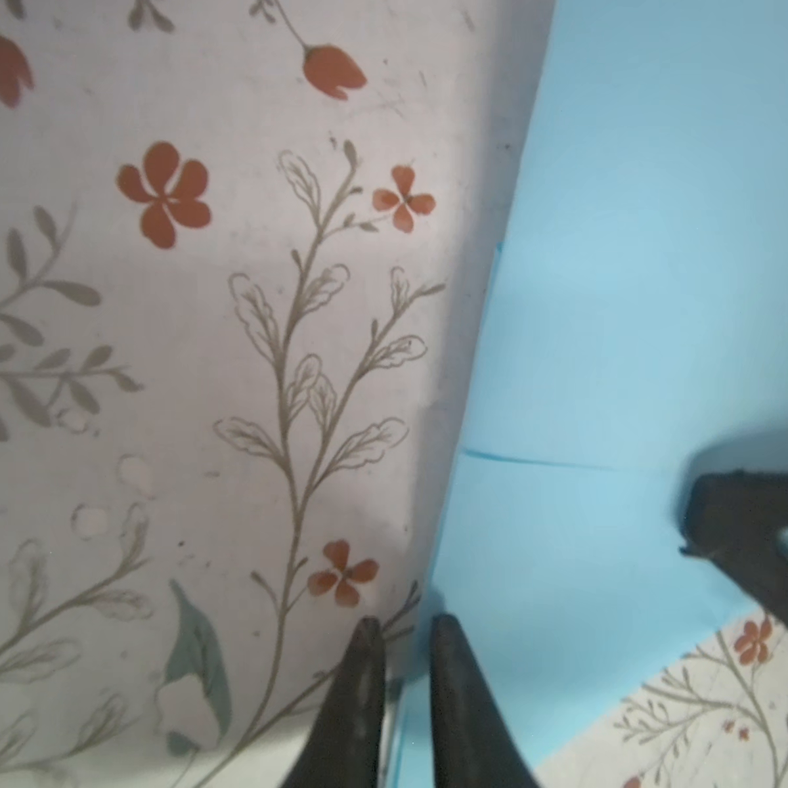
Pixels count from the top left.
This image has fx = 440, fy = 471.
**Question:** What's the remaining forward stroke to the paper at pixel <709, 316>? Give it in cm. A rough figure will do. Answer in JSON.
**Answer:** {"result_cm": 4}

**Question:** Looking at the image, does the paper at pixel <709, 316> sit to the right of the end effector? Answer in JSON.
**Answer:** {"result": true}

